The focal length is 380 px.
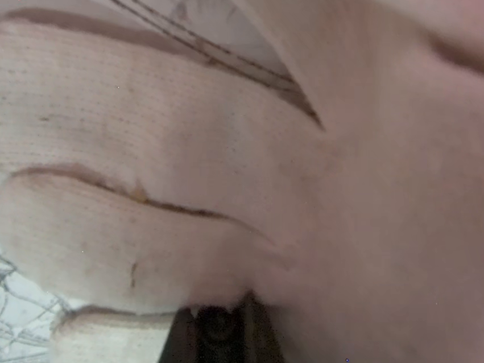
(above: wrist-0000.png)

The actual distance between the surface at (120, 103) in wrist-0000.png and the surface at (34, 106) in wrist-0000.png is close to 0.7 inches.
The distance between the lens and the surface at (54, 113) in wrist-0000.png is 3.1 inches.
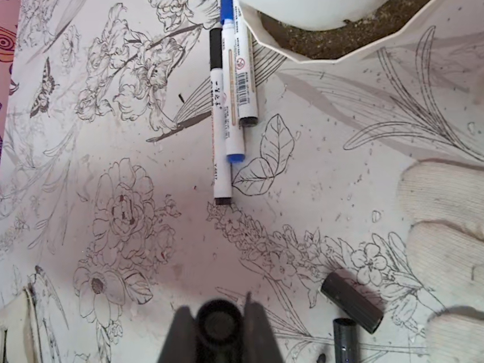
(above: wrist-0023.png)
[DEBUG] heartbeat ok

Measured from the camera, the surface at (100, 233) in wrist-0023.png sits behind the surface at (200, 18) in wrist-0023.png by 3.4 inches.
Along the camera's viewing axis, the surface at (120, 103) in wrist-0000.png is 3.0 inches out.
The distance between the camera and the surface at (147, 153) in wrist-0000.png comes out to 3.2 inches.
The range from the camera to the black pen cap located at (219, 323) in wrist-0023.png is 3.7 inches.
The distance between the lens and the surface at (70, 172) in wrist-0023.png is 18.5 inches.
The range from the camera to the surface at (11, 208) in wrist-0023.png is 22.6 inches.
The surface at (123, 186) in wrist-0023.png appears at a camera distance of 15.7 inches.
